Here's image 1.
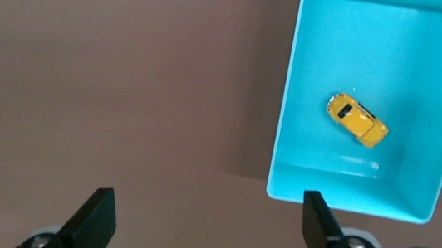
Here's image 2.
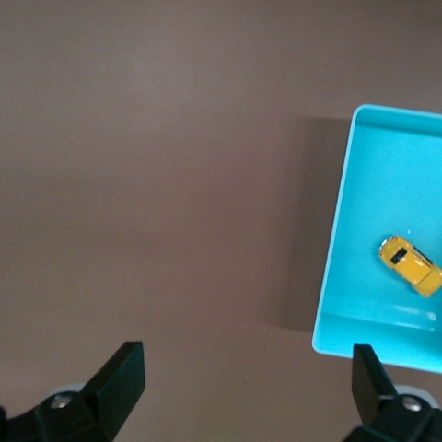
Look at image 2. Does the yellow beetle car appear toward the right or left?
right
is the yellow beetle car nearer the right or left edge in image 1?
right
